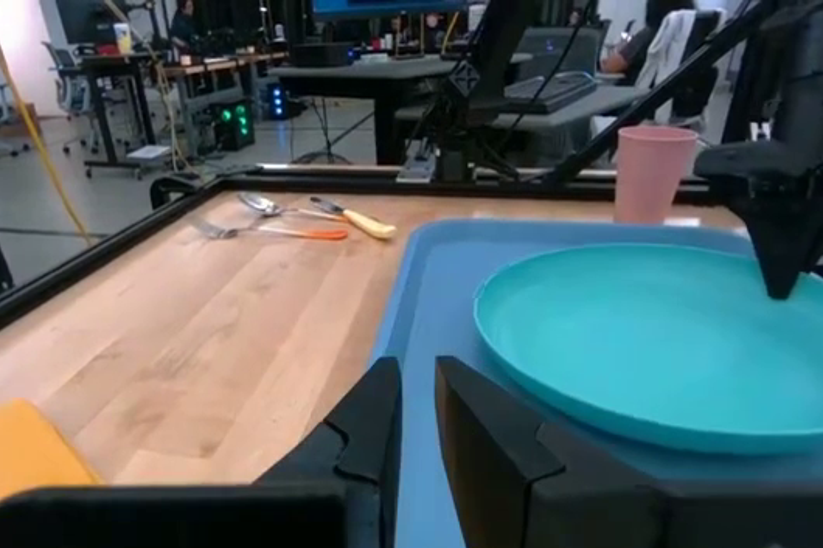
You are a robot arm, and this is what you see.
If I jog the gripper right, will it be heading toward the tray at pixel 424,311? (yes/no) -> Yes.
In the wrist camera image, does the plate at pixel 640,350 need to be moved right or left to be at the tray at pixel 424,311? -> left
